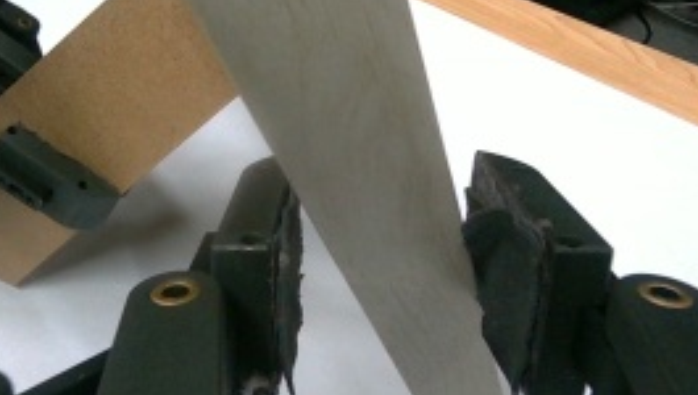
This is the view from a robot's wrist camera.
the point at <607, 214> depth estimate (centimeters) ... 27.2
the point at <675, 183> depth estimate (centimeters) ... 28.9
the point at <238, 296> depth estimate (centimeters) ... 7.3
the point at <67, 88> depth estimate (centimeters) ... 17.7
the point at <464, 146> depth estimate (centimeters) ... 31.1
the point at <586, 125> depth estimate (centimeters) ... 32.5
